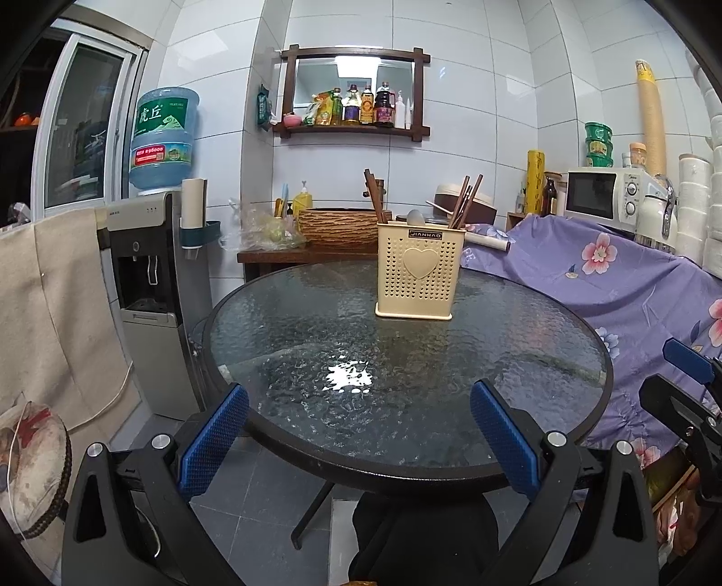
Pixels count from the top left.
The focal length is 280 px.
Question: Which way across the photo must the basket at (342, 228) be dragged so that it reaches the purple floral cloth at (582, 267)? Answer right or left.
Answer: right

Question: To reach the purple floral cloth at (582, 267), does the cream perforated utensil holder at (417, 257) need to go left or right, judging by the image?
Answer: right

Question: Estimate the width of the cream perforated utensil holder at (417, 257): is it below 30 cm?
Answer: yes

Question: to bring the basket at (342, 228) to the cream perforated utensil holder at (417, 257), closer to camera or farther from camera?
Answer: closer

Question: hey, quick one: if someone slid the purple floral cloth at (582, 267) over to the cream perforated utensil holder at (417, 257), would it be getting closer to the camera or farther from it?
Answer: closer

